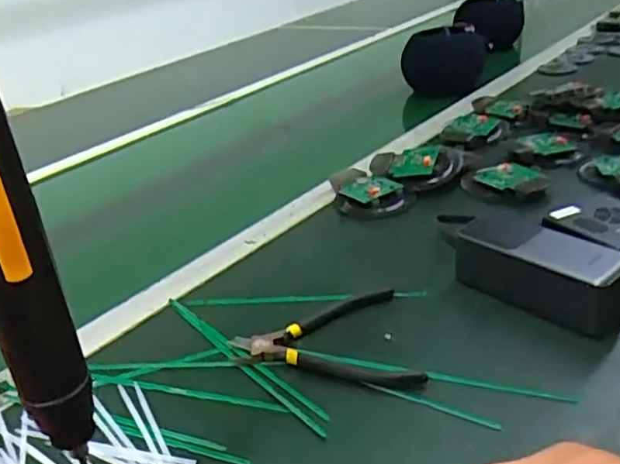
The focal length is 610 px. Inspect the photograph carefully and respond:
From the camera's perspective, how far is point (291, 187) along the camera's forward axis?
1328mm

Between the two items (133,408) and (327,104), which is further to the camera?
(327,104)

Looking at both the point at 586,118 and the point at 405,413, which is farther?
the point at 586,118

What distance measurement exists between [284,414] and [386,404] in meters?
0.07

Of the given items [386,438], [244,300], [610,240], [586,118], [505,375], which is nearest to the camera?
[386,438]

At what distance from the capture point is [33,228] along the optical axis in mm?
258

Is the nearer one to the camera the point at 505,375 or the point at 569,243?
the point at 505,375

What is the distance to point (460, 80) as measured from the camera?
1.12 meters

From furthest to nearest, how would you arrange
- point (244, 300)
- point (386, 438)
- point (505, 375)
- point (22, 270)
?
point (244, 300), point (505, 375), point (386, 438), point (22, 270)

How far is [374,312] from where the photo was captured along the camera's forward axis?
514mm

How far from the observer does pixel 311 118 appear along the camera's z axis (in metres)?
1.19

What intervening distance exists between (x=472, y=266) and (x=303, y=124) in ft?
2.40

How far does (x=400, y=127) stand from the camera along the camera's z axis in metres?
1.19

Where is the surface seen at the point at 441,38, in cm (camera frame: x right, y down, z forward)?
(21.0, -31.1, 99.2)

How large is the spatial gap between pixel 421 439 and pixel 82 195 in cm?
92.7

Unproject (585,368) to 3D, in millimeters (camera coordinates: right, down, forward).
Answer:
(196, 98, 447)

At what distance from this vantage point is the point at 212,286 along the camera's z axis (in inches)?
22.72

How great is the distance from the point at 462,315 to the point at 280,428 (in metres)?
0.19

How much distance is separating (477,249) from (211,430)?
0.858ft

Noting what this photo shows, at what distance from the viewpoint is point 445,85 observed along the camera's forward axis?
3.616 ft

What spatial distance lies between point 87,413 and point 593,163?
61.2 cm

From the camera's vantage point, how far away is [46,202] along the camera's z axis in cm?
112.5

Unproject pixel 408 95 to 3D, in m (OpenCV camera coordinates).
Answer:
(0.176, -0.245, 1.106)
